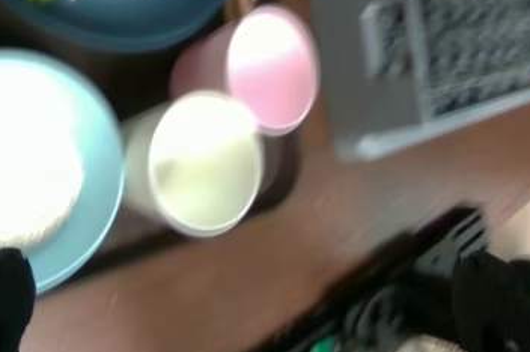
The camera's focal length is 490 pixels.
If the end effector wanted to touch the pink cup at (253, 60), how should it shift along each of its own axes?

0.008 meters right / 0.040 meters down / 0.220 meters forward

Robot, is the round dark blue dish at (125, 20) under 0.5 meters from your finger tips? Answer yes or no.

Yes

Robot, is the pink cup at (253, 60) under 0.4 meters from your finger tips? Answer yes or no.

Yes

